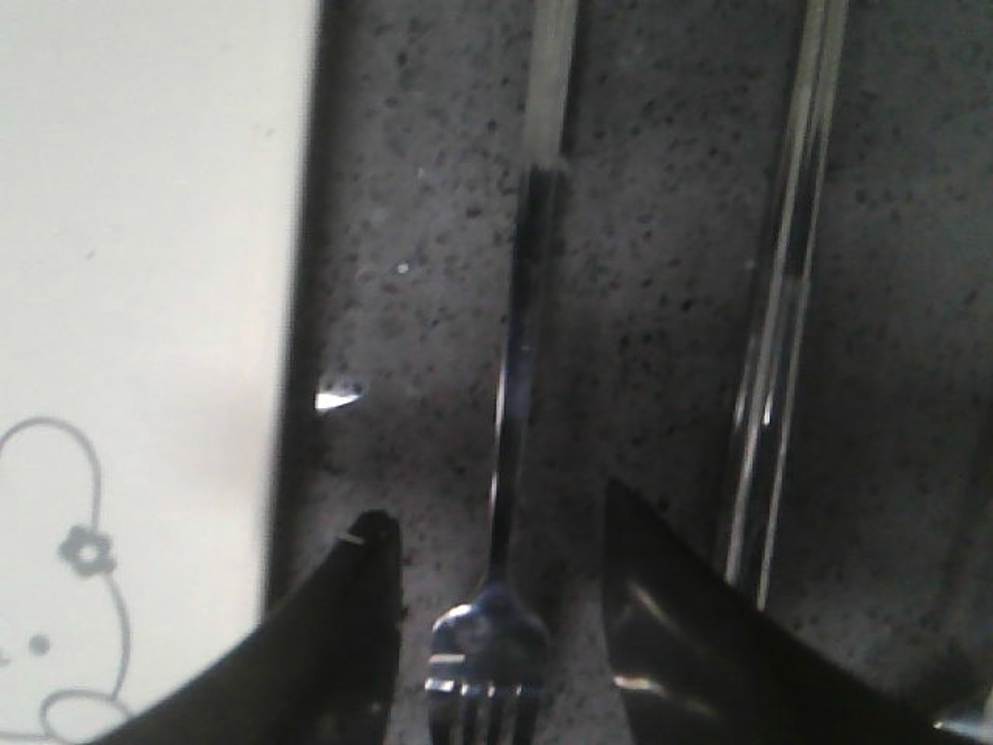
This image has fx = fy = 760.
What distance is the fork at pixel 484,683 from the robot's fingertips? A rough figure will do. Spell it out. six centimetres
